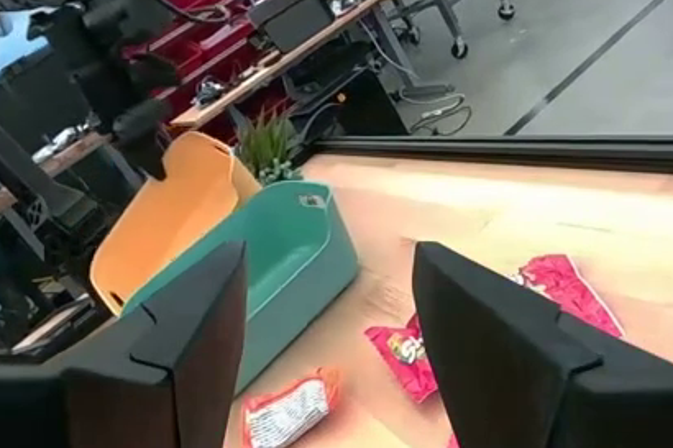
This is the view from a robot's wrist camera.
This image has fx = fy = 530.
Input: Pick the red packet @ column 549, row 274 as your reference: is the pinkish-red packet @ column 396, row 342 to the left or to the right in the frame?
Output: Left.
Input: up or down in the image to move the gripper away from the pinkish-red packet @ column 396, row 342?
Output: Up.
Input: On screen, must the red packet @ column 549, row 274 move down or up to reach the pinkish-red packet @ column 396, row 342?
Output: Down.
